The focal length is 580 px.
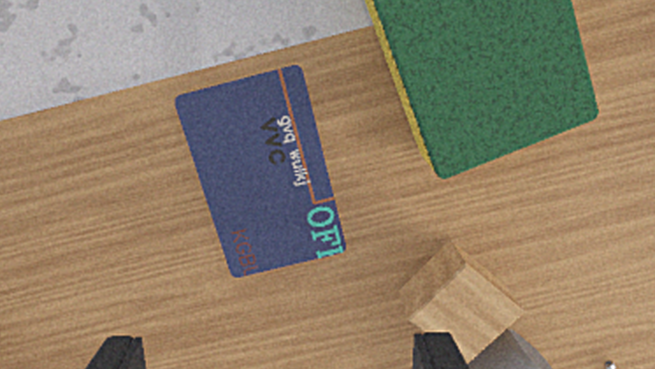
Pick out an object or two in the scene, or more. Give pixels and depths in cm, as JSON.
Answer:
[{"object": "card", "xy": [262, 171], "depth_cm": 24.6}, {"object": "block", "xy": [459, 301], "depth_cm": 24.5}, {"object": "sponge", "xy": [475, 18], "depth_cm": 20.4}]

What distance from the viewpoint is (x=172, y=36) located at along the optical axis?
0.227 metres

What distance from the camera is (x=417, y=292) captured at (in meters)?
0.256

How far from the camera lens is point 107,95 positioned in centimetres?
23.2

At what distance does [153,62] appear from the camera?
0.230 m

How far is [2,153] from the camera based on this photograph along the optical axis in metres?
0.236

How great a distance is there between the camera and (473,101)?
213mm

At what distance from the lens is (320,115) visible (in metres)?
0.241

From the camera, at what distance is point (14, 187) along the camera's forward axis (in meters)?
0.241
